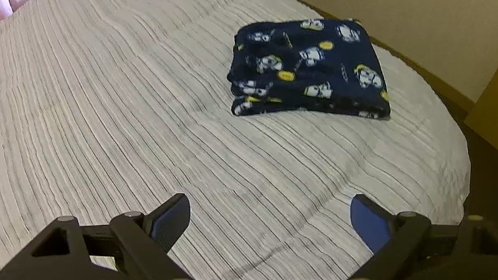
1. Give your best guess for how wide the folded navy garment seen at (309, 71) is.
The breadth of the folded navy garment seen at (309, 71) is about 12.4 inches.
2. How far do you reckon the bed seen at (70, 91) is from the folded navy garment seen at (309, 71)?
The estimated distance from the folded navy garment seen at (309, 71) to the bed seen at (70, 91) is 21.9 inches.
